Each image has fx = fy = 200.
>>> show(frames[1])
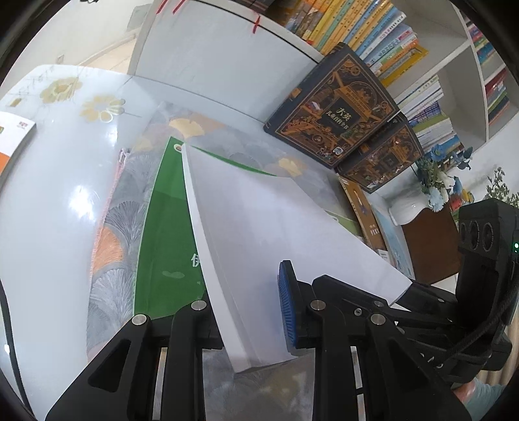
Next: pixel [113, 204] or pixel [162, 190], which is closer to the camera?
pixel [113, 204]

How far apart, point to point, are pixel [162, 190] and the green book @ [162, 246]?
5.8 centimetres

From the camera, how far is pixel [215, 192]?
16.5 centimetres

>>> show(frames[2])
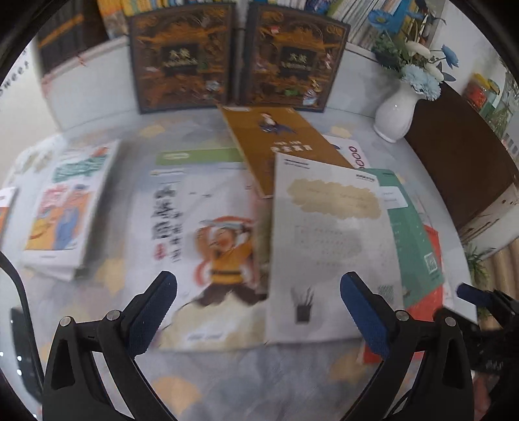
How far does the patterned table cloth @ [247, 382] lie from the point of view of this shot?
14.1 centimetres

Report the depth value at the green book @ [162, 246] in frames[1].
15.8 centimetres

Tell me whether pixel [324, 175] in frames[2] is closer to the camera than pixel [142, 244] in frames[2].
nope

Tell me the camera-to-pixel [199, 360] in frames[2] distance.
14.7 centimetres

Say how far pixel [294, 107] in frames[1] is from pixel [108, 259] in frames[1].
34.4 centimetres

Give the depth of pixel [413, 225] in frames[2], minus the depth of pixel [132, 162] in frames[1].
6.0 centimetres

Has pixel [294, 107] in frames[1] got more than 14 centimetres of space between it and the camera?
yep

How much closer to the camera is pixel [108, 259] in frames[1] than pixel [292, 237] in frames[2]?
7.5 centimetres

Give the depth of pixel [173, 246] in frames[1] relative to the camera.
16.4 centimetres

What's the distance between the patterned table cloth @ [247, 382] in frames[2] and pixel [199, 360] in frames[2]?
5.0 centimetres

